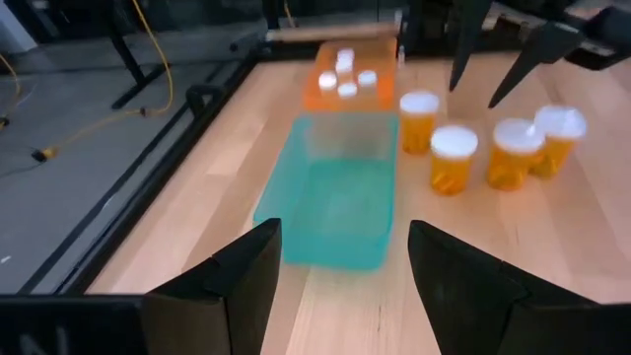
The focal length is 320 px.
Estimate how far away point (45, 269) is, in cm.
148.6
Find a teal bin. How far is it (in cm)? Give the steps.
Location: (329, 188)
Opposite edges: (267, 185), (393, 192)
Size in pixels = sqrt((393 - 267)**2 + (192 - 185)**2) = 126 px
Actual size ~ 14.8 cm
Depth = focal length * actual size / size in pixels = 320 * 14.8 / 126 = 37.6 cm
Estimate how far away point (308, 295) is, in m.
0.306
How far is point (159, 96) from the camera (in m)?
2.592
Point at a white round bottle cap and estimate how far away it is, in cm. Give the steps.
Location: (455, 138)
Opposite edges: (431, 142), (477, 142)
Size in pixels = 477 - 431 = 46 px
Actual size ~ 4.5 cm
Depth = focal length * actual size / size in pixels = 320 * 4.5 / 46 = 31.3 cm
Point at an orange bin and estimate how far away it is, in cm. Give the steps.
Location: (373, 52)
Opposite edges: (310, 74), (394, 74)
Size in pixels = 394 - 310 = 84 px
Actual size ~ 12.7 cm
Depth = focal length * actual size / size in pixels = 320 * 12.7 / 84 = 48.4 cm
